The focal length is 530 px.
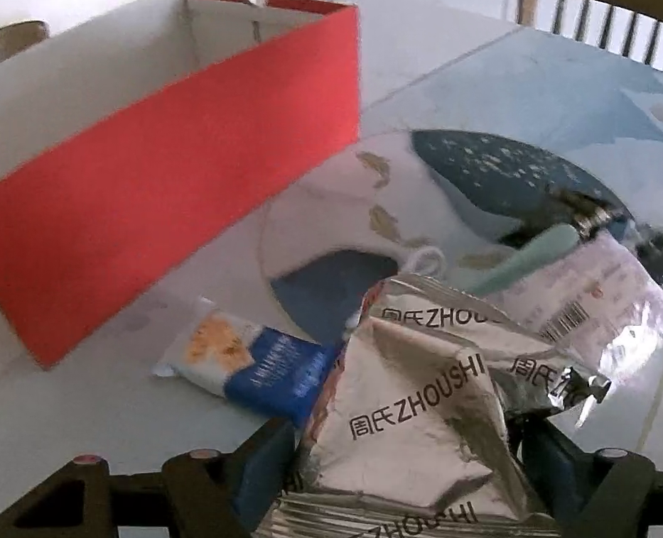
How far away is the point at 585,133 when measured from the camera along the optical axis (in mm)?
404

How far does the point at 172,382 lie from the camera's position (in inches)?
9.84

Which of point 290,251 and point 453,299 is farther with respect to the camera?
point 290,251

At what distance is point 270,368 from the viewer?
23.3 centimetres

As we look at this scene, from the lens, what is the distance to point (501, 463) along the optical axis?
11.3 centimetres

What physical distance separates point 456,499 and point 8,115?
0.417m

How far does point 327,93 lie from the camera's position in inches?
13.69

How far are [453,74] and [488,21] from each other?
0.217 metres

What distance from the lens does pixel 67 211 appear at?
0.231m

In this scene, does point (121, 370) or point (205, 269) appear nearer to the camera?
point (121, 370)

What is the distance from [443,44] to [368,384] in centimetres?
52.4

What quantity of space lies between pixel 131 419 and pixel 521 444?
186mm

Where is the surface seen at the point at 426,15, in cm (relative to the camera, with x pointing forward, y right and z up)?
(65.2, 11.7, 34.3)

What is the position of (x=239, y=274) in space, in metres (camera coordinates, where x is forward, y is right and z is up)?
(0.302, -0.053, -0.003)

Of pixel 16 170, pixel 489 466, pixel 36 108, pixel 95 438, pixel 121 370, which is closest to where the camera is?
pixel 489 466

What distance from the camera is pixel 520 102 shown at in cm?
44.7

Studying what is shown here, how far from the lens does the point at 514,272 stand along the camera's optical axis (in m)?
0.256

